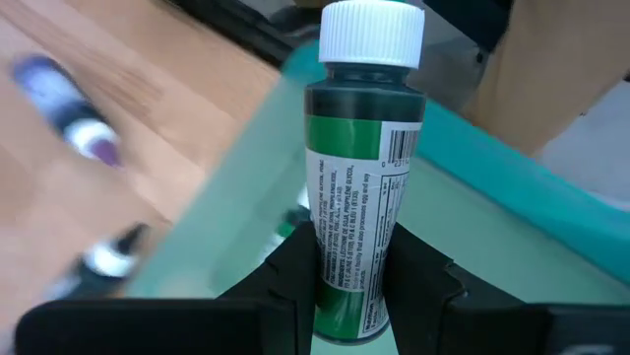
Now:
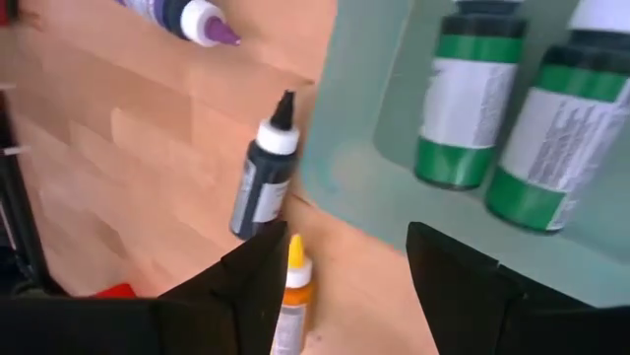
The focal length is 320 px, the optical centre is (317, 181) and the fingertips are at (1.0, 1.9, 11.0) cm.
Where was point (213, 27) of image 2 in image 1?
[102, 148]
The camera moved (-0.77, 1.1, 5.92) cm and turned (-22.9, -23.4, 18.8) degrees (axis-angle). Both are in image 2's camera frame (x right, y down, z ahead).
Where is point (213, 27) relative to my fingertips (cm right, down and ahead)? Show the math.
Same point in image 1: (102, 148)
Lens distortion: small
Without the rotation = (102, 148) rotated by (22.9, 23.4, -18.8) degrees = (229, 73)
Parallax in y = 73 - 27 = 46 px
Pixels from centre = 73 - 181 = -108 px
Depth = (focal length · move down - pixels from centre · move ahead) / parallax = (320 · 1.1 - (-108) · 5.92) / 46 = (352 - (-639.36)) / 46 = 991.36 / 46 = 21.6 cm
Right of the camera = (x - centre x) · depth / focal length = (213 - 317) · 21.6 / 320 = -7.0 cm
Down from the camera = (y - centre y) · depth / focal length = (27 - 181) · 21.6 / 320 = -10.4 cm
Offset = (right, down, depth) - fingertips = (-7.0, -10.4, 21.6) - (1.0, 1.9, 11.0) = (-8.0, -12.3, 10.6) cm
Between the fingers? no
